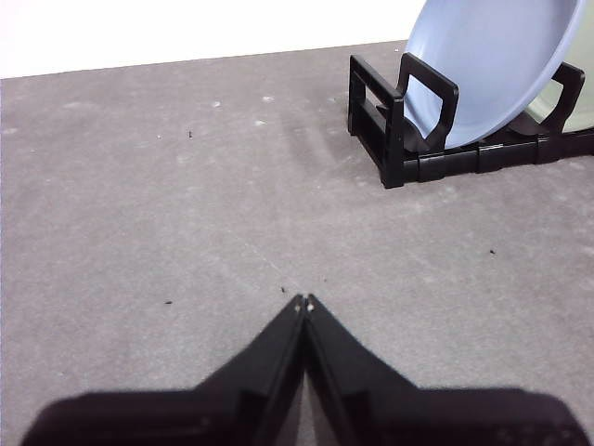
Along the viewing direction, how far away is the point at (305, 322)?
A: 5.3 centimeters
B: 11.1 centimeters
B: 11.1 centimeters
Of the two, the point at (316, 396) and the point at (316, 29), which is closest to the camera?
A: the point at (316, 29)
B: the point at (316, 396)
B: the point at (316, 396)
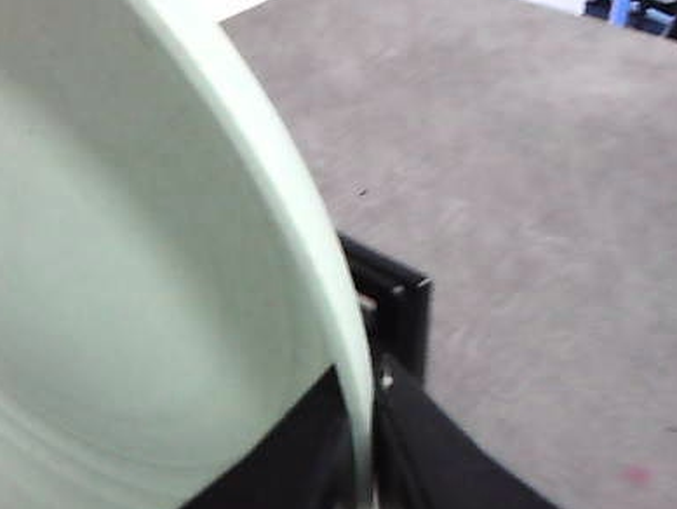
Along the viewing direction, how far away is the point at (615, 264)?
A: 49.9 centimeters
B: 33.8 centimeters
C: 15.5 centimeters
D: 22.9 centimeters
A: 49.9 centimeters
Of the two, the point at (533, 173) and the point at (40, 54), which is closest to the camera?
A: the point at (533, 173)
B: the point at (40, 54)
B: the point at (40, 54)
